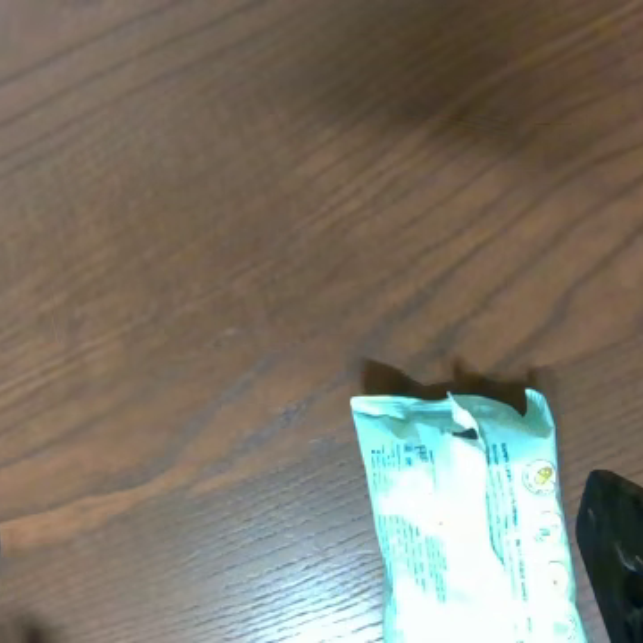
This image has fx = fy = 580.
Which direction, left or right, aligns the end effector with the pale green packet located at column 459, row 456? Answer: The answer is right.
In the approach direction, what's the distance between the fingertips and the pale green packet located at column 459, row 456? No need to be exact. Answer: 11cm in the pointing direction.
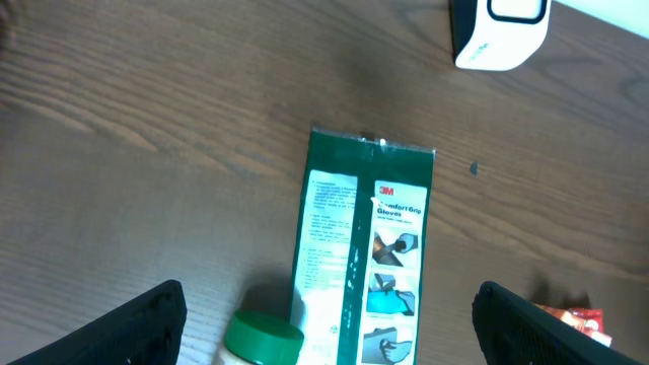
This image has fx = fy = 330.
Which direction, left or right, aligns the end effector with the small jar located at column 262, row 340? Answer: The answer is left.
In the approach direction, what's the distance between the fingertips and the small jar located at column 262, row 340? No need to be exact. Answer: 10cm in the pointing direction.
